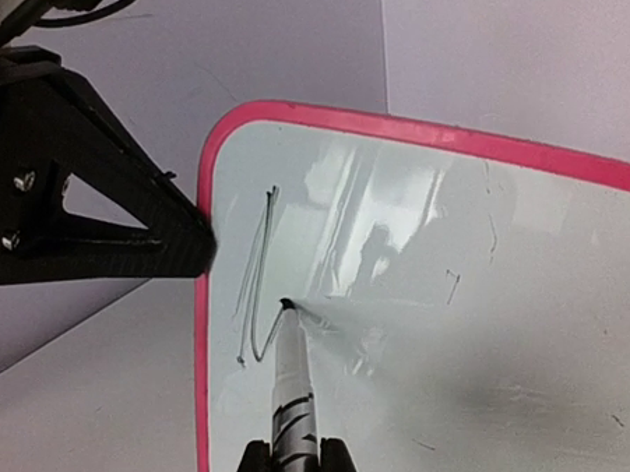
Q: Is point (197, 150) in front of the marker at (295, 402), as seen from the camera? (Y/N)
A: N
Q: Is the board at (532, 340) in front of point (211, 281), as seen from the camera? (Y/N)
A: Y
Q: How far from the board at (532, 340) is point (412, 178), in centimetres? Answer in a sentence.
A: From point (412, 178) to the board at (532, 340) it is 4.9 centimetres.
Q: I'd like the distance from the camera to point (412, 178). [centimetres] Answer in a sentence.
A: Relative to the camera, point (412, 178) sits at a depth of 11.3 centimetres.
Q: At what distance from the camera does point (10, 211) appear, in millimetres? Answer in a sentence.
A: The range from the camera to point (10, 211) is 126 millimetres.
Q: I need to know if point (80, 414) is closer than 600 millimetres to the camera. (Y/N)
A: Y
